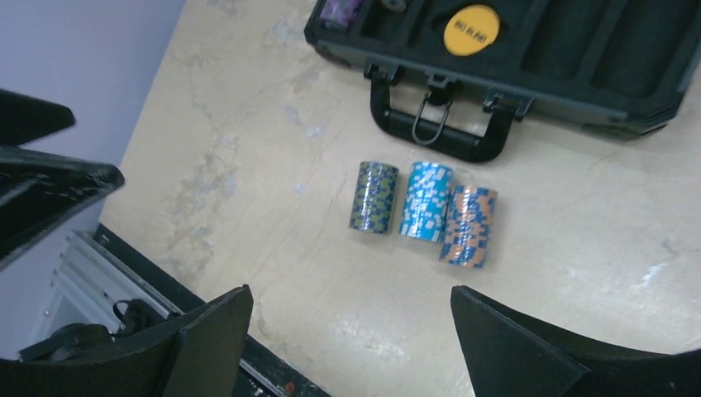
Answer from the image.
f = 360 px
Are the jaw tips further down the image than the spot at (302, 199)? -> Yes.
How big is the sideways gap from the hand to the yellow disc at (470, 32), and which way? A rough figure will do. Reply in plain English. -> The sideways correction needed to align the end effector with the yellow disc at (470, 32) is 11 centimeters right.
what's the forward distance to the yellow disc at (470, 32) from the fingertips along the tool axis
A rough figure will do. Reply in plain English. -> The fingertips would draw level with the yellow disc at (470, 32) after a forward move of 25 centimeters.
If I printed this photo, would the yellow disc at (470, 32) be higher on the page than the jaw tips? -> Yes.
